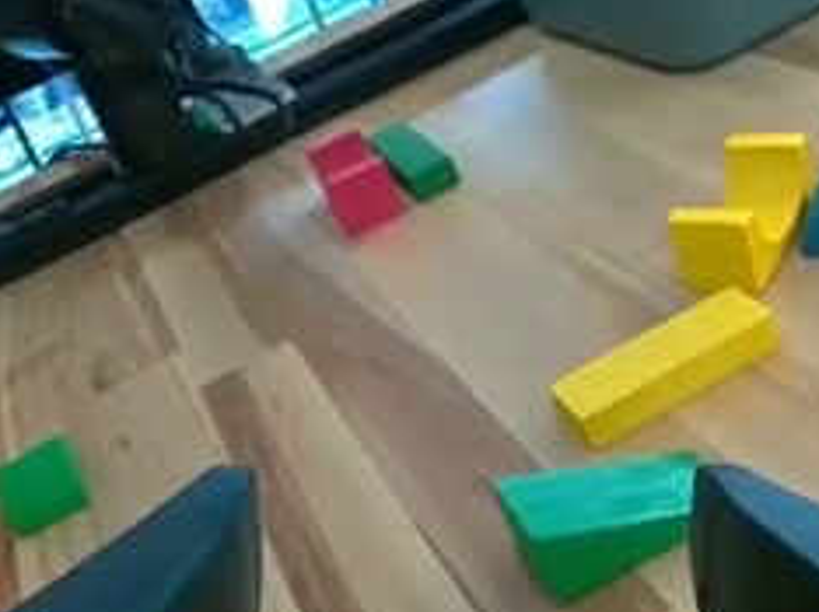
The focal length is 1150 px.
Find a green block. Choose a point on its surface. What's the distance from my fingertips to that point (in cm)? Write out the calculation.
Where the fingertips would meet: at (493, 512), depth: about 10.9 cm
Green block: at (596, 519), depth: about 30.8 cm
Forward = object depth - fingertip depth = 30.8 - 10.9 = 19.9 cm
Right of the fingertips: about 4.7 cm
Down from the fingertips: about 3.6 cm
Straight-line distance = sqrt(forward^2 + right^2 + down^2) = sqrt(19.9^2 + 4.7^2 + 3.6^2) = 20.8 cm
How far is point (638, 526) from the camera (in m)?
0.307
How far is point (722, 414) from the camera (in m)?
0.353
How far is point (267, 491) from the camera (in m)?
0.405
